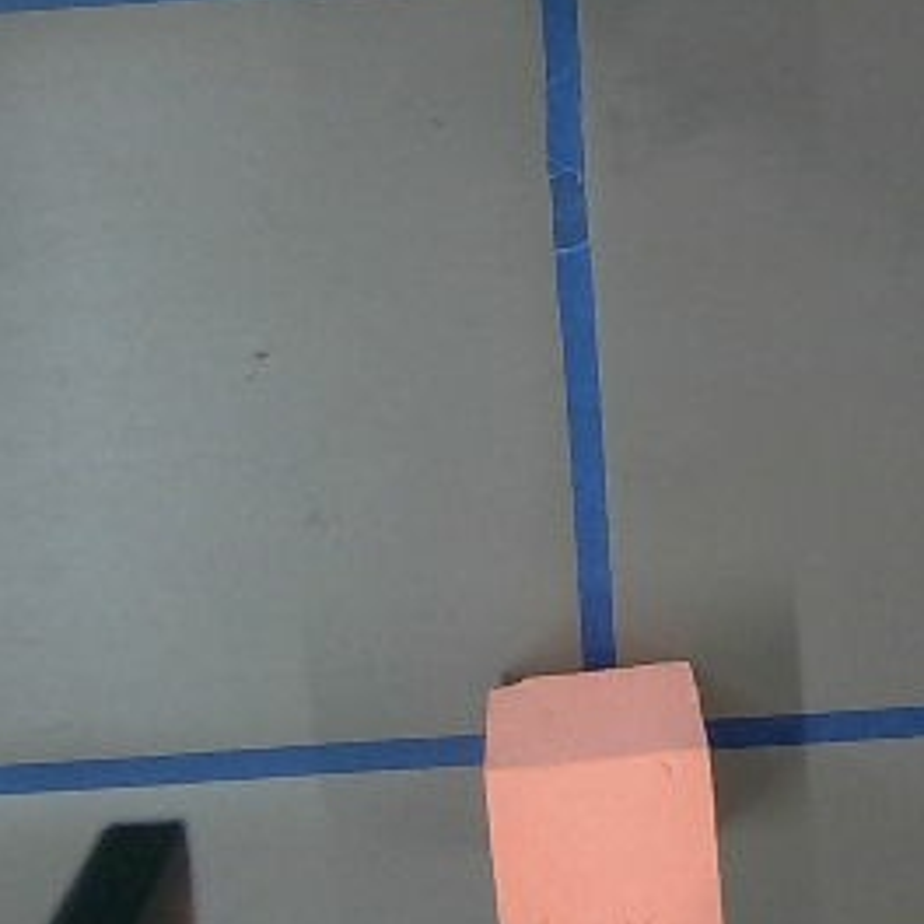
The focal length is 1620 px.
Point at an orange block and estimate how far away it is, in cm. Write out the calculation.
Location: (600, 768)
Endpoints: (492, 824), (712, 803)
Size in the image = √((712 - 492)² + (824 - 803)²) = 221 px
Physical size ≈ 6.0 cm
Distance from the camera = focal length × physical size / size in the image = 1620 × 6.0 / 221 = 44.0 cm
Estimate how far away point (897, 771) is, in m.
0.501
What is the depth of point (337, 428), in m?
0.481
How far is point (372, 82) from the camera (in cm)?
46.2
